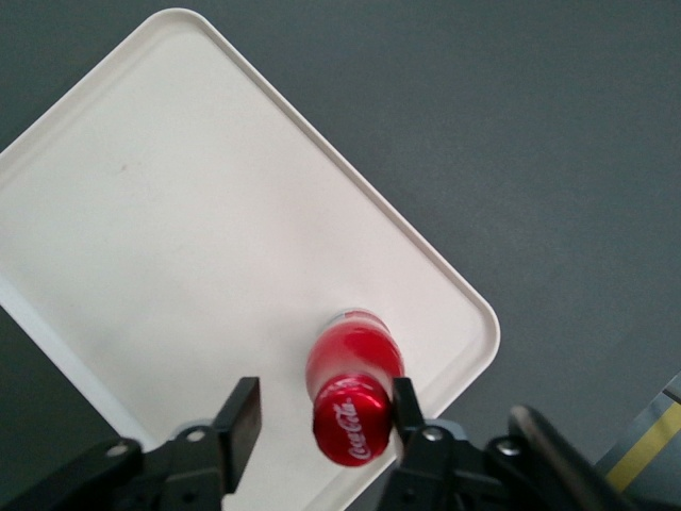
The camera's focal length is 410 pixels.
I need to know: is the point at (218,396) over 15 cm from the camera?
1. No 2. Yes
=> 2.
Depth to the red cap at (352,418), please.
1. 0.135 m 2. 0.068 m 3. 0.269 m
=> 1.
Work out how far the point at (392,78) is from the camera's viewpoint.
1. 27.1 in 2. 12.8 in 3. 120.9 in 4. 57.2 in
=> 2.
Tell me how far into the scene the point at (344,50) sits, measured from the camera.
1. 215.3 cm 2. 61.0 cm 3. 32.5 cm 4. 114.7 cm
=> 3.
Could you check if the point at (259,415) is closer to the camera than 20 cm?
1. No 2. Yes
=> 2.
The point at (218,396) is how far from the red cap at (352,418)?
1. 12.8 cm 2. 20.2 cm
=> 2.
